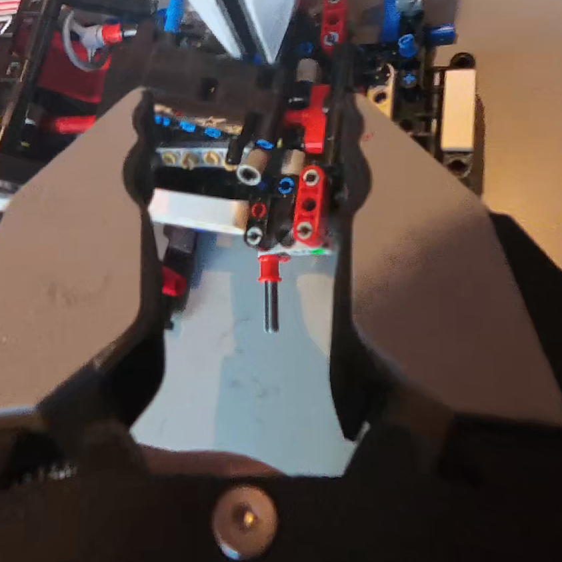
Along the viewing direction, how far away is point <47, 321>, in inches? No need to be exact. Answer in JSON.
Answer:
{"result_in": 3}
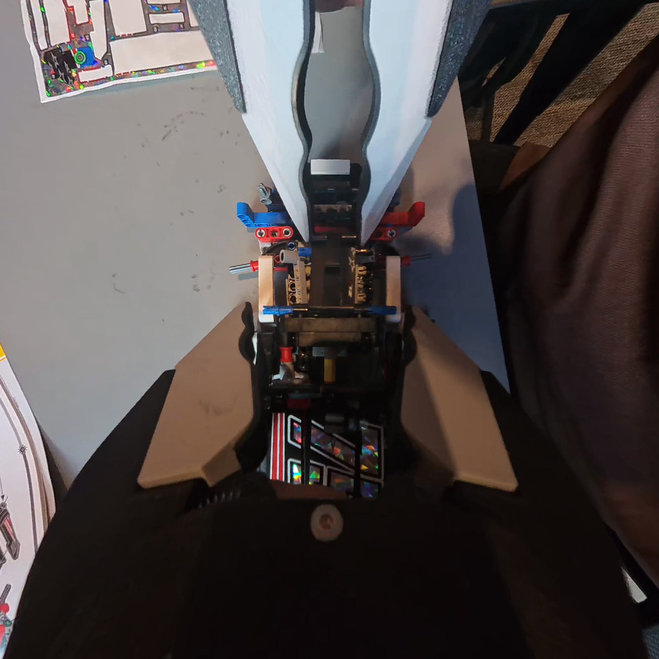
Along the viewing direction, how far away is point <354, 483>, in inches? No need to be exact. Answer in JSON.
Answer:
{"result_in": 5}
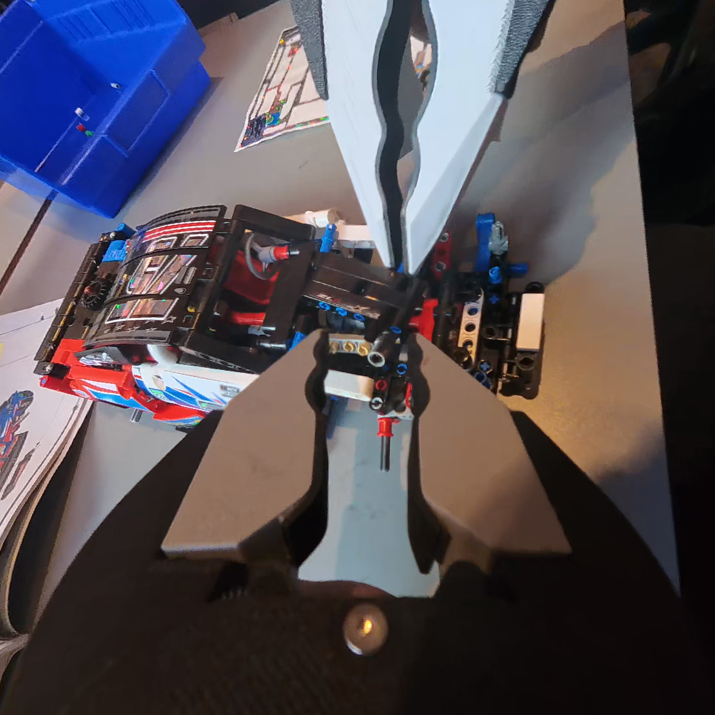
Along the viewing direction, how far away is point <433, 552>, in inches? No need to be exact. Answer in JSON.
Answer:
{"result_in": 3}
